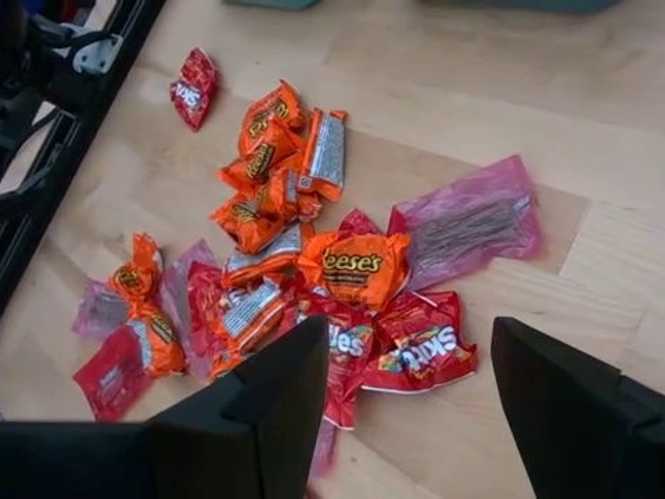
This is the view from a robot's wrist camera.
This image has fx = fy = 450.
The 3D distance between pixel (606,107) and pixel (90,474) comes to 296 millimetres.
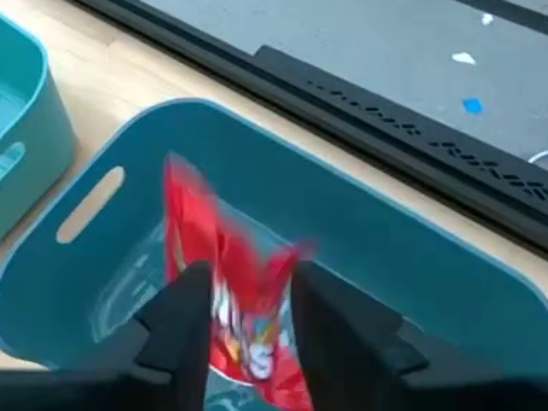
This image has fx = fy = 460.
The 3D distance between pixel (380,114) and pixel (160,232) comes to 155 millimetres.
